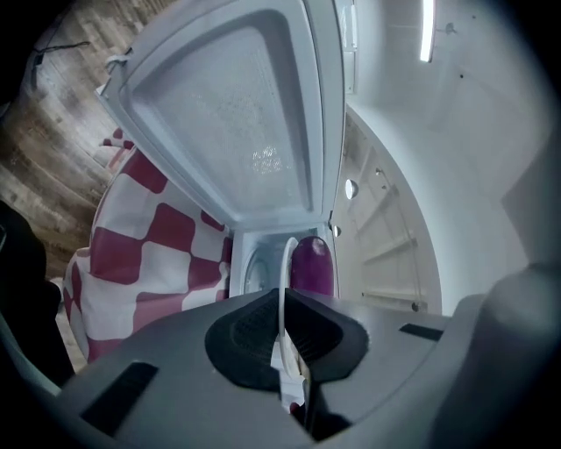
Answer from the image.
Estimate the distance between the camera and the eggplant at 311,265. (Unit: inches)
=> 5.1
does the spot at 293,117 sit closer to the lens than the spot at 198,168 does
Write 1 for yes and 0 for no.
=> 1
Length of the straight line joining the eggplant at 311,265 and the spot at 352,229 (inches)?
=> 219.9
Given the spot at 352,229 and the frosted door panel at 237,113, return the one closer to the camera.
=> frosted door panel at 237,113
